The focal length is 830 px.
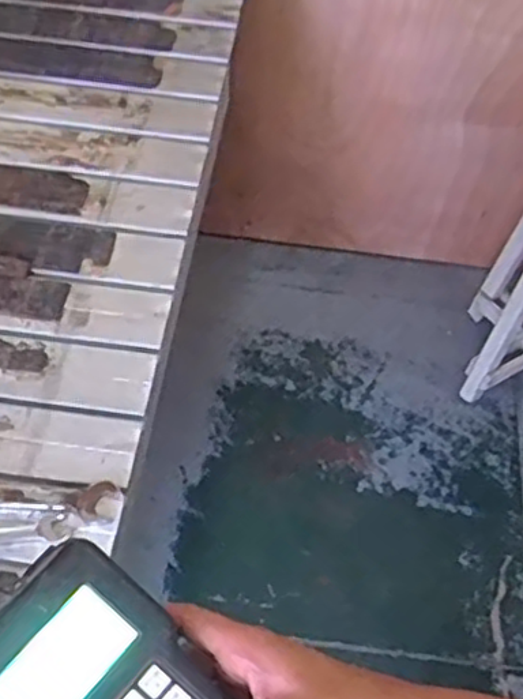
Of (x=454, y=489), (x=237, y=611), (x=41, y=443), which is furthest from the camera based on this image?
(x=454, y=489)

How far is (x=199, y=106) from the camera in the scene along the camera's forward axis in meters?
1.307

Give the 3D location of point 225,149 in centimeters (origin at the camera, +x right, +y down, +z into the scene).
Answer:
(-8.8, -48.1, 208.5)

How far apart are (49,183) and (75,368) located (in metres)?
0.331

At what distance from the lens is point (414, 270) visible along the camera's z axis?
83.61 inches

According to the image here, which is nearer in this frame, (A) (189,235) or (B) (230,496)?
(A) (189,235)

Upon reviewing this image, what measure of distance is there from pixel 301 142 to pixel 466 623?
116.5 cm

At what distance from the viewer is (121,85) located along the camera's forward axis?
1.335m

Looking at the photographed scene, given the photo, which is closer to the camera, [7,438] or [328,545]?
[7,438]

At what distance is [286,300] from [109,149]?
867 millimetres

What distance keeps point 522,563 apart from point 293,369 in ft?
2.160

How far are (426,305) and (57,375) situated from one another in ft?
4.210

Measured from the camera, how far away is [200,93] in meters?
1.323

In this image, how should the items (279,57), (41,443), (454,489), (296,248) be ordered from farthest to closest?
(296,248) → (279,57) → (454,489) → (41,443)

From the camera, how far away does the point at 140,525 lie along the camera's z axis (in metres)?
1.652

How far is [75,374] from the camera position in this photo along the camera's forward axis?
3.244ft

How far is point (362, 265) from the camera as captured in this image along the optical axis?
83.82 inches

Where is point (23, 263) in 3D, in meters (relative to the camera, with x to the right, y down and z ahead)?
(-0.307, -0.108, 1.085)

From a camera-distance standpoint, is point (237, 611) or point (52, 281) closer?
point (52, 281)

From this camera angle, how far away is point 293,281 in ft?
6.803

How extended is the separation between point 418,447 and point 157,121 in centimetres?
93.4

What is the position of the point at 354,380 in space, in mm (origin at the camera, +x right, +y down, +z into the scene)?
(218, 77, 1943)

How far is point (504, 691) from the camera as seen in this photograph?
4.977 ft
